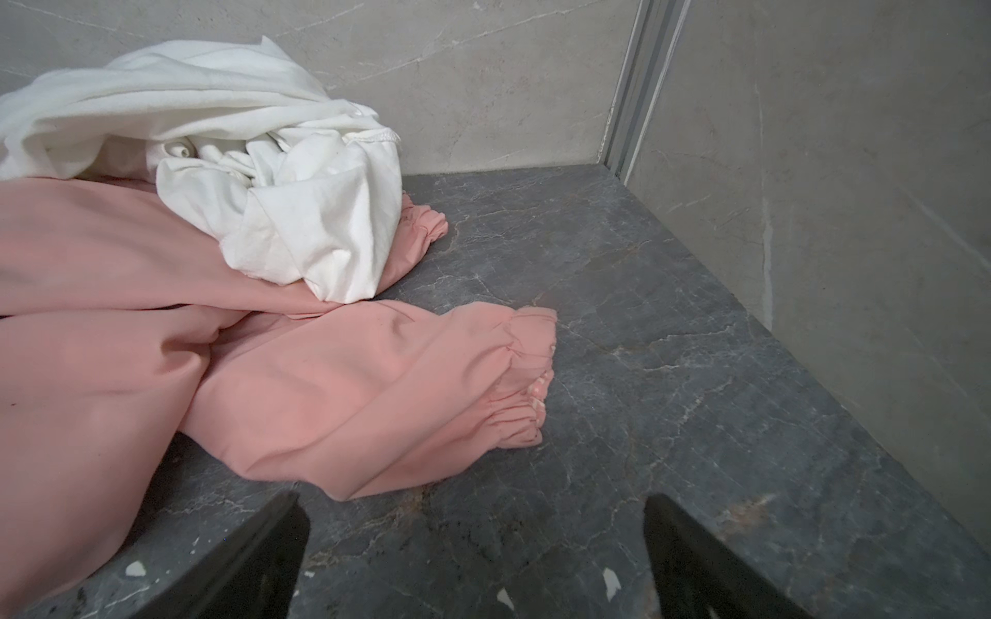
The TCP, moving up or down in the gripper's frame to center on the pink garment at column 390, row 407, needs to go 1 inch down.
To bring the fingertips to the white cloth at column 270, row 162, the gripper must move 6 inches to the left, 3 inches up and 8 inches forward.
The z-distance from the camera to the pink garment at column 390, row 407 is 6 inches.
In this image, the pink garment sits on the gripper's left.
